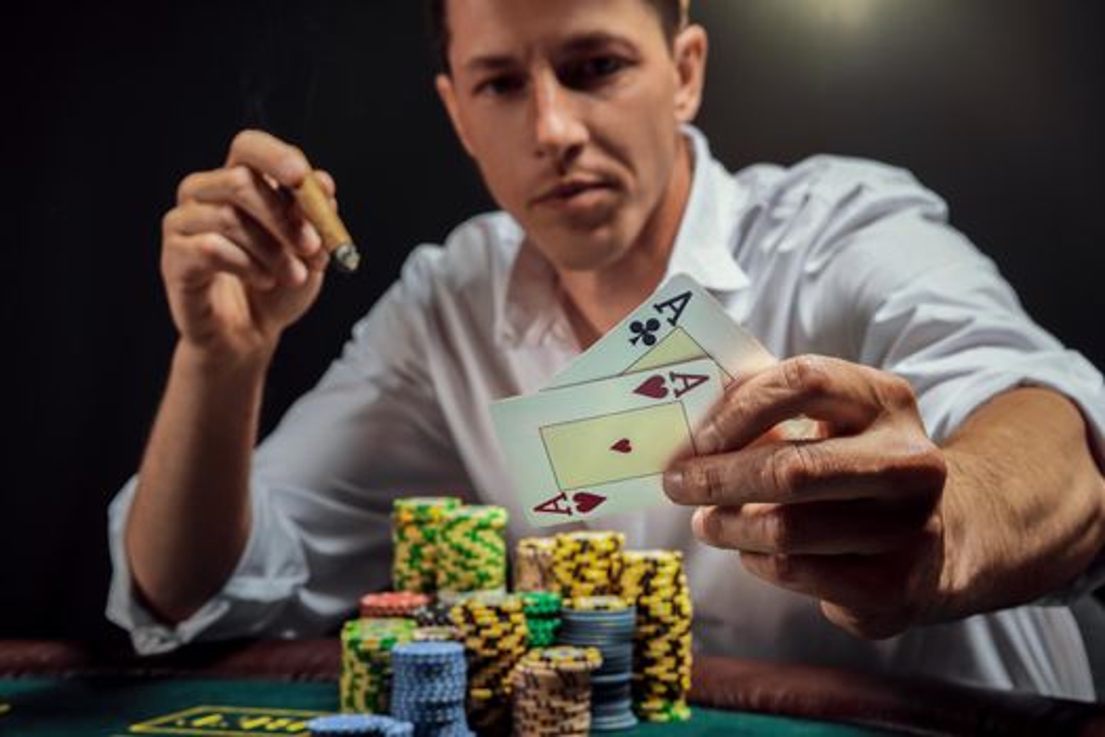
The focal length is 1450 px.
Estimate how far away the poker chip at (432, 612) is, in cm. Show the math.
Endpoints: (414, 614), (449, 614)
Actual span ≈ 1.9 cm
Span in pixels = 449 - 414 = 35 px
Depth = focal length * actual span / span in pixels = 1450 * 1.9 / 35 = 78.7 cm
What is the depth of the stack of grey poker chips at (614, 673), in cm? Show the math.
Endpoints: (596, 596), (597, 731)
Actual span ≈ 7.4 cm
Span in pixels = sqrt((597 - 596)^2 + (731 - 596)^2) = 135 px
Depth = focal length * actual span / span in pixels = 1450 * 7.4 / 135 = 79.5 cm
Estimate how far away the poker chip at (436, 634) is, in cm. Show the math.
Endpoints: (413, 633), (458, 633)
Actual span ≈ 2.4 cm
Span in pixels = 458 - 413 = 45 px
Depth = focal length * actual span / span in pixels = 1450 * 2.4 / 45 = 77.3 cm
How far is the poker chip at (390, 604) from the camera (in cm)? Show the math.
Endpoints: (359, 604), (428, 604)
Actual span ≈ 4.1 cm
Span in pixels = 428 - 359 = 69 px
Depth = focal length * actual span / span in pixels = 1450 * 4.1 / 69 = 86.2 cm
